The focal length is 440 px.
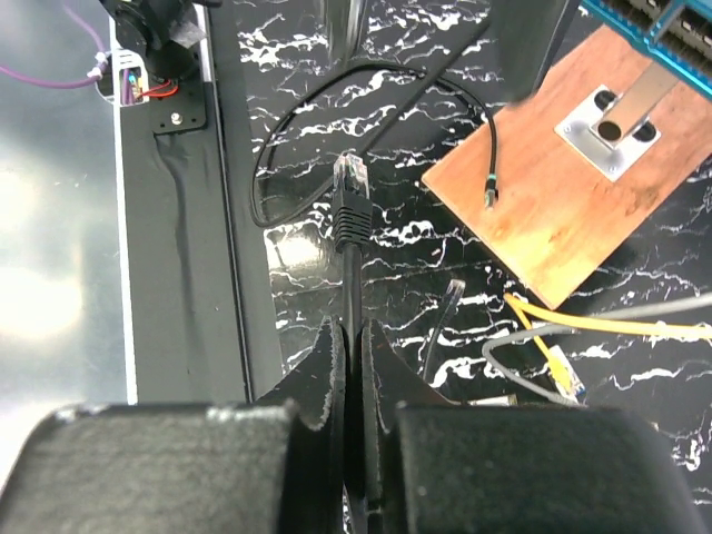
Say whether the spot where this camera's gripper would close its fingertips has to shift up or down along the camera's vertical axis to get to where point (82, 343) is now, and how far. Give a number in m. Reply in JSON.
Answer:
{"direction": "down", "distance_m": 0.062}

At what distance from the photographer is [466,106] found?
22.61 inches

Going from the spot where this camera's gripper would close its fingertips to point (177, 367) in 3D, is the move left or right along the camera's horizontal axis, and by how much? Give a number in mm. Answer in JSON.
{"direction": "left", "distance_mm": 202}

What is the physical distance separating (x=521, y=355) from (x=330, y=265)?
0.795ft

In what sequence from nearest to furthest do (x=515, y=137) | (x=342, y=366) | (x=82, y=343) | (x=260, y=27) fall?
(x=342, y=366) < (x=82, y=343) < (x=515, y=137) < (x=260, y=27)

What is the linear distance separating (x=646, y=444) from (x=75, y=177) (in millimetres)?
649

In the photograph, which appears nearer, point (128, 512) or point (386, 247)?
point (128, 512)

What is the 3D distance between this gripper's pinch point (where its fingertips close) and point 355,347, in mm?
23

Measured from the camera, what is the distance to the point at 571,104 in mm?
562

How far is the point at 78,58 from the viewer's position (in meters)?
0.584

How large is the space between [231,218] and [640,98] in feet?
1.525

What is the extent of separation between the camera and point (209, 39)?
1.951 ft

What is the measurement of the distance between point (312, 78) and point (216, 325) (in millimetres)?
346

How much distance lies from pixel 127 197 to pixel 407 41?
0.424 meters

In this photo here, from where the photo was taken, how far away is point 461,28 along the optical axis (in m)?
0.605

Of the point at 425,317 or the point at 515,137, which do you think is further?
the point at 515,137

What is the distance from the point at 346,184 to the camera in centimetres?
16.1

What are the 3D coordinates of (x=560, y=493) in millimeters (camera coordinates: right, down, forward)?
(14, 15, 30)

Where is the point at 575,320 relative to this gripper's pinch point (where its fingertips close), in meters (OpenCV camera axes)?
(0.134, 0.011, 0.118)

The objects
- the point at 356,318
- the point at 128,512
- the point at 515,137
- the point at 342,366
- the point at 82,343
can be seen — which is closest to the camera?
the point at 128,512

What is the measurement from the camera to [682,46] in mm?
252

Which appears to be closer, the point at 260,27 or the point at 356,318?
the point at 356,318

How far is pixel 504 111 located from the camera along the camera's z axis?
1.833 feet

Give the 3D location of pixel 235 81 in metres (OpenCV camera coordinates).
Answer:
(-0.167, -0.254, 0.579)

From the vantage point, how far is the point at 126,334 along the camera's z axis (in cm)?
49.4

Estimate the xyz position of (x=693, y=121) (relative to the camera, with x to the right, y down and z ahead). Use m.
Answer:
(0.433, -0.195, 0.560)
